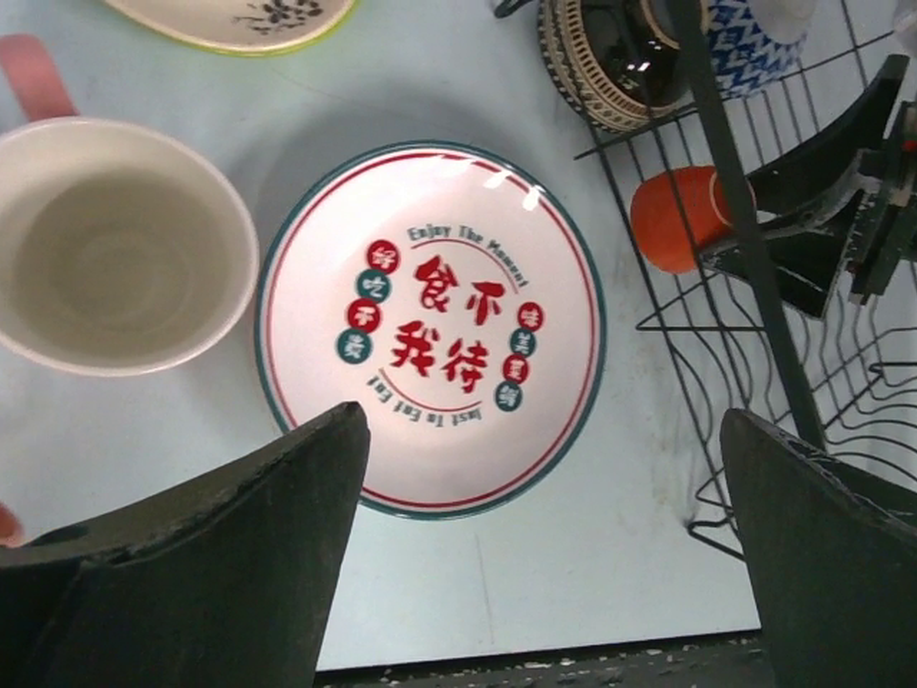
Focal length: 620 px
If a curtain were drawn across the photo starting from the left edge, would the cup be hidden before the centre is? yes
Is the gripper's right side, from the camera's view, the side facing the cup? no
